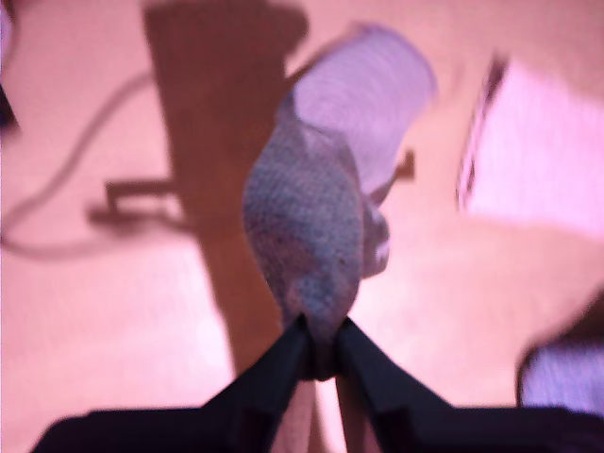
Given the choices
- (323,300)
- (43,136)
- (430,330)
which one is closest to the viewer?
(323,300)

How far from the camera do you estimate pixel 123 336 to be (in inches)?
10.87

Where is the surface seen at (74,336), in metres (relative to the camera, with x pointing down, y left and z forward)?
(0.067, 0.149, 0.273)

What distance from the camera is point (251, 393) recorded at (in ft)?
0.278

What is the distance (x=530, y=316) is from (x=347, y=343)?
0.804 ft

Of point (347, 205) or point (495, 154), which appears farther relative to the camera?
point (495, 154)

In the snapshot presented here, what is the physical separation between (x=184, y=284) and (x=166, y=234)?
0.113 feet

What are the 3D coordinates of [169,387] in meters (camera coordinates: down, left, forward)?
(0.102, 0.092, 0.282)

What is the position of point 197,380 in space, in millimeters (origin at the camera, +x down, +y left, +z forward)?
(99, 73, 284)

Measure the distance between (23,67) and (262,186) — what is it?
0.224 metres

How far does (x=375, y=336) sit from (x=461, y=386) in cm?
7.2

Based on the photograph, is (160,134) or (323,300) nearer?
(323,300)

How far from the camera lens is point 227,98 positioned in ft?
0.888

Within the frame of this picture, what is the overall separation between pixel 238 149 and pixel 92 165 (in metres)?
0.090

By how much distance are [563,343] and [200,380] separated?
10.01 inches

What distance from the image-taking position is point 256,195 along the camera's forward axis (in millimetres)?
125

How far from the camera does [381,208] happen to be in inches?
11.23

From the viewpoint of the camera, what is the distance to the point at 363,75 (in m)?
0.257

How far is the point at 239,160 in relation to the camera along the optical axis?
27.4cm

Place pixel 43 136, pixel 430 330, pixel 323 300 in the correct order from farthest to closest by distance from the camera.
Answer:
pixel 430 330
pixel 43 136
pixel 323 300

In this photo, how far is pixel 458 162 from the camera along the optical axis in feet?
0.939

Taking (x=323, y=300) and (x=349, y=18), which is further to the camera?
(x=349, y=18)

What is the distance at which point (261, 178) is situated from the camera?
127mm
